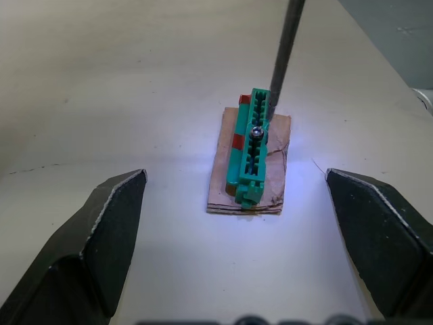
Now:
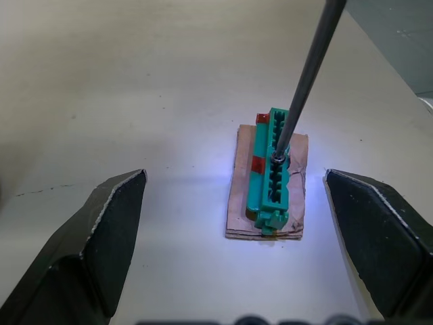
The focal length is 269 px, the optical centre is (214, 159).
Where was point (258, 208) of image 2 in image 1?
[236, 181]
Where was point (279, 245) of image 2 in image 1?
[258, 219]
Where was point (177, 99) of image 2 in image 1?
[166, 84]
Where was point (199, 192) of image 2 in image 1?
[184, 170]
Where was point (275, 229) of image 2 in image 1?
[254, 202]
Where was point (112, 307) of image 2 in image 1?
on the gripper
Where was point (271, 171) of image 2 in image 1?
[249, 146]
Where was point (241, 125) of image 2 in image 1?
[226, 108]
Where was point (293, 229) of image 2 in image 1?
[272, 203]
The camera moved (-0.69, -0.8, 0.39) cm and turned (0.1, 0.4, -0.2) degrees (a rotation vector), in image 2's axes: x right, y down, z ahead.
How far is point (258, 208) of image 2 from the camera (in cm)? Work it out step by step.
Match in image 1: (236, 181)
Lens distortion: small
Without the rotation = (236, 181) rotated by (-0.1, -0.4, 0.2) degrees = (234, 182)
Parallax in y = 182 - 208 = -26 px
Pixels from centre = 182 - 159 = 23 px
Depth = (focal length * move down - pixels from centre * move ahead) / parallax = (269 * (-0.8) - 23 * 0.39) / (-26) = (-215.2 - 8.97) / (-26) = -224.17 / (-26) = 8.6 cm
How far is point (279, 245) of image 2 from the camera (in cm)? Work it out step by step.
Match in image 1: (258, 219)
Lens distortion: small
Without the rotation = (258, 219) rotated by (-0.1, -0.4, 0.2) degrees = (256, 220)
Parallax in y = 220 - 245 = -25 px
Pixels from centre = 220 - 159 = 61 px
Depth = (focal length * move down - pixels from centre * move ahead) / parallax = (269 * (-0.8) - 61 * 0.39) / (-25) = (-215.2 - 23.79) / (-25) = -238.99 / (-25) = 9.6 cm
